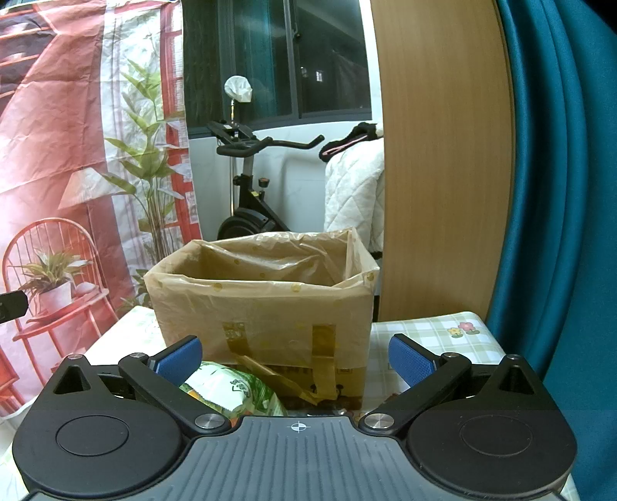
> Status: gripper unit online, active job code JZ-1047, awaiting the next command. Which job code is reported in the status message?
Job code JZ-1047
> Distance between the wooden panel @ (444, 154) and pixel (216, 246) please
The wooden panel @ (444, 154) and pixel (216, 246) sit about 21.0 inches from each other.
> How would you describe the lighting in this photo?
The scene is brightly and fairly evenly lit, although the window glass appears dark.
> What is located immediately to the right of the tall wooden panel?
A blue-teal curtain hangs immediately to the right of the wooden panel.
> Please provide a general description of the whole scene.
The photo shows an indoor space with a large open box on a surface covered with light-coloured cloth, seen beyond the dark jaws of a gripper. Behind it are an exercise bike, a window and a tall wooden panel. A printed backdrop showing a chair and plants hangs on the left, and a blue-teal curtain hangs on the right.
